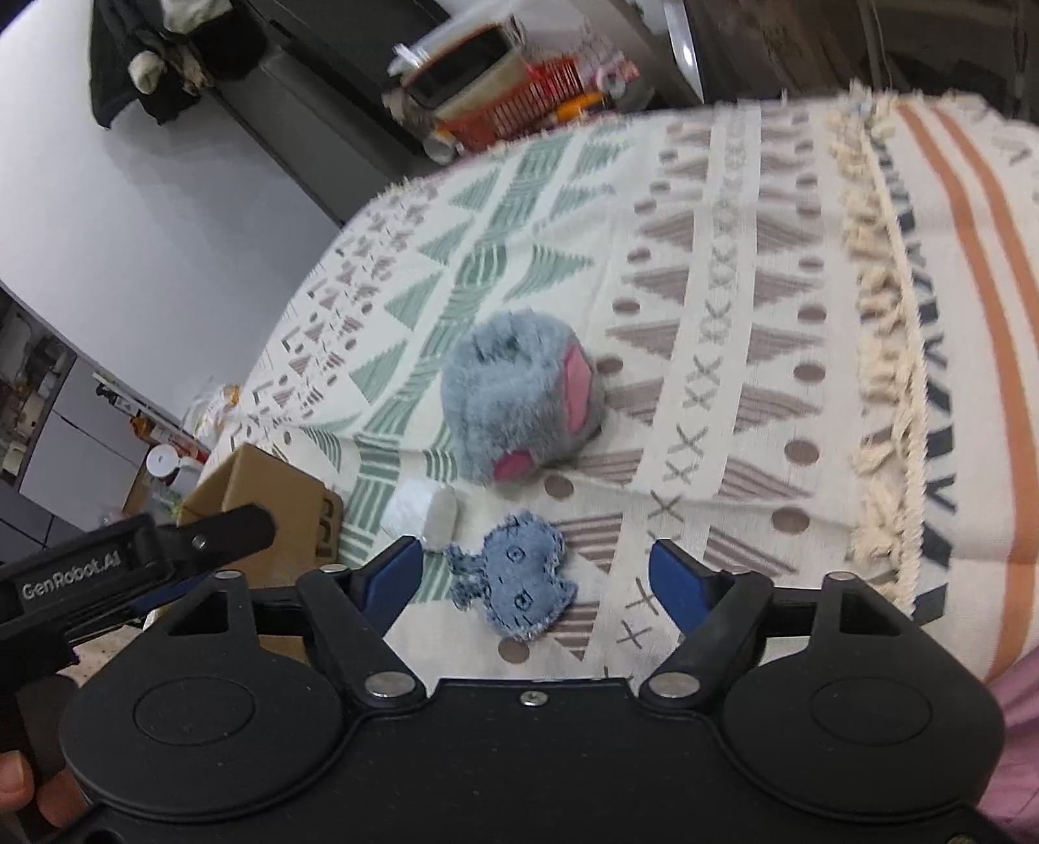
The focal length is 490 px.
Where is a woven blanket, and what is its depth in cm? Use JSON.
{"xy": [752, 268], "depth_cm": 28.0}
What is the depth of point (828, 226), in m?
0.261
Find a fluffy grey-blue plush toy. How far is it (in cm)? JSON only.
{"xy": [521, 391], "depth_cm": 23.1}
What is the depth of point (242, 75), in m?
0.918
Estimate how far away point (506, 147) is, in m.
0.545
